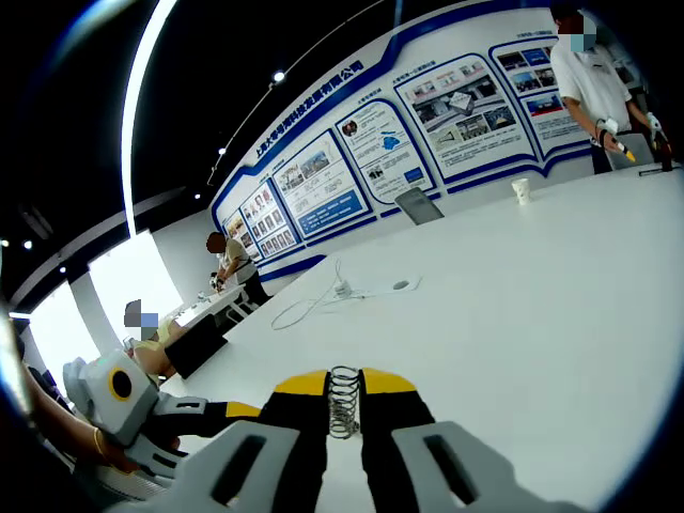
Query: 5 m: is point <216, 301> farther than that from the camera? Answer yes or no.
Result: No
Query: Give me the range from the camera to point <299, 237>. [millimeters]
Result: About 3215 mm
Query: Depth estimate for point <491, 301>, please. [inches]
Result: About 12 in
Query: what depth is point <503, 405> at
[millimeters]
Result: About 144 mm
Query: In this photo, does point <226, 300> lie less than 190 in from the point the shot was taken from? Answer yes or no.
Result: Yes
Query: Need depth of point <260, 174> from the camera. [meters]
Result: About 3.03 m
